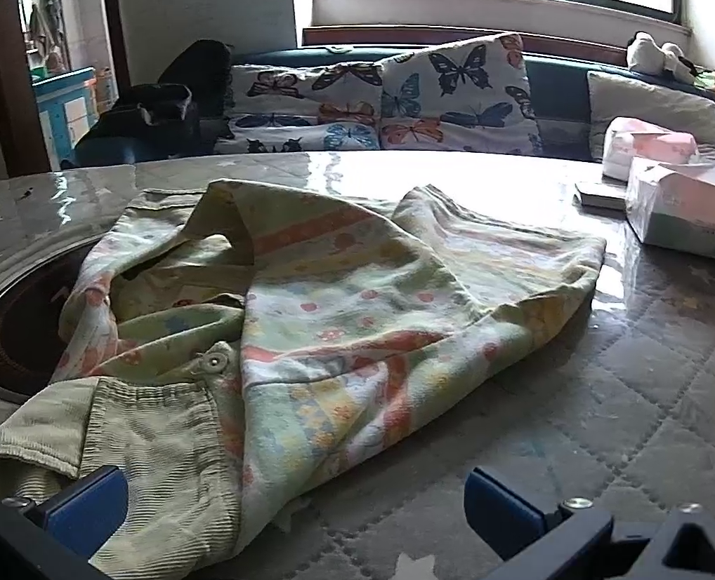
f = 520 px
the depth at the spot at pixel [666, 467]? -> 0.6 feet
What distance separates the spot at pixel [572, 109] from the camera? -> 6.1 feet
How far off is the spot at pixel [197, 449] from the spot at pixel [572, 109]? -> 6.8 feet
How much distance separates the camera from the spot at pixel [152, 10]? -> 6.3 feet
